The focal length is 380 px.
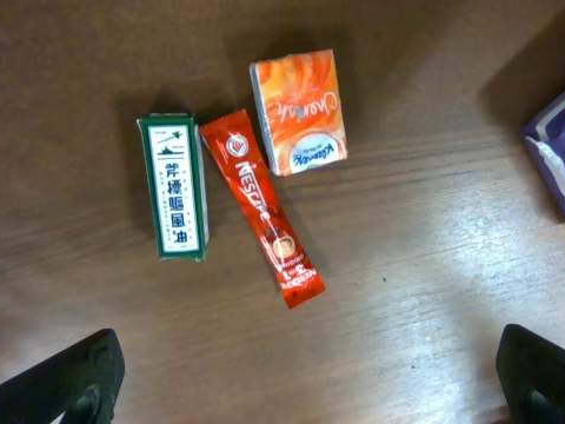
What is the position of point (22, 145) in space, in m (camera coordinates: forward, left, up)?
(0.259, 0.167, 0.043)

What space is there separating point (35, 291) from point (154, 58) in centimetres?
18.6

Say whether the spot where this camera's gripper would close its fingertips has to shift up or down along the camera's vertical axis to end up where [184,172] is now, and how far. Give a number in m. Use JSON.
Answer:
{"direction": "up", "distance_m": 0.059}

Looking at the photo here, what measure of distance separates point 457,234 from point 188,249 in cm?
22.6

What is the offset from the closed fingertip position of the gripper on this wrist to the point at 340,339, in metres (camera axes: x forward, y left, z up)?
(0.246, -0.046, -0.081)

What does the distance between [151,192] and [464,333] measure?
12.36 inches

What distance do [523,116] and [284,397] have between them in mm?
324

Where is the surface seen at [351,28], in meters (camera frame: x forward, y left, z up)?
(0.265, -0.049, 0.129)

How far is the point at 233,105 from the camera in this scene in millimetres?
269

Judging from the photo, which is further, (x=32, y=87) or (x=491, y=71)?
(x=491, y=71)

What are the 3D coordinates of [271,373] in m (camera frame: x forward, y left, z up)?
(0.340, 0.009, -0.144)

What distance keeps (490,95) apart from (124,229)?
11.79 inches

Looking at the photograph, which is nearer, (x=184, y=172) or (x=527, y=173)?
(x=184, y=172)

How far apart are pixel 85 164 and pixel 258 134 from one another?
11.8 centimetres

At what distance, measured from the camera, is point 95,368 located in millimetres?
88

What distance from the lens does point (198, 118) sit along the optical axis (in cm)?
26.8

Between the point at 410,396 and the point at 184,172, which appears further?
the point at 410,396

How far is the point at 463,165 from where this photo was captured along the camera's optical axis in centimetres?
30.8

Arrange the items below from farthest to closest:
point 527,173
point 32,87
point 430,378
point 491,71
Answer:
point 430,378, point 527,173, point 491,71, point 32,87

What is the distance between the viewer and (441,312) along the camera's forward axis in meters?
0.35

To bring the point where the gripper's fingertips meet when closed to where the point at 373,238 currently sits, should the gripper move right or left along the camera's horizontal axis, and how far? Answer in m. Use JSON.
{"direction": "right", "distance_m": 0.070}

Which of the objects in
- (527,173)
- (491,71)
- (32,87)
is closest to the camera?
(32,87)

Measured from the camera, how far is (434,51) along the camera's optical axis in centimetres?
27.7

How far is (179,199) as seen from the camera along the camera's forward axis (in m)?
0.26

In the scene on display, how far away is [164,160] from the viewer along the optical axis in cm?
24.8

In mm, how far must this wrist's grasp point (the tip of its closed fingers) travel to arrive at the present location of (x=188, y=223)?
181

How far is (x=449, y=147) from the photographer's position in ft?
0.99
